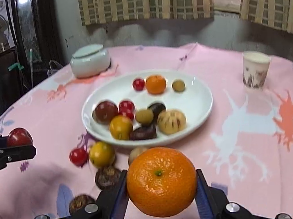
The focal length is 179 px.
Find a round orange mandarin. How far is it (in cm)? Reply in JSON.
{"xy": [161, 181], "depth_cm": 9.8}
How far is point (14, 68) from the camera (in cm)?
124.9
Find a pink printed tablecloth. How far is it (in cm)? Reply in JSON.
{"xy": [267, 172], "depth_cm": 22.0}
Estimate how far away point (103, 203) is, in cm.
8.0
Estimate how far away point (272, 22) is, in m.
0.629
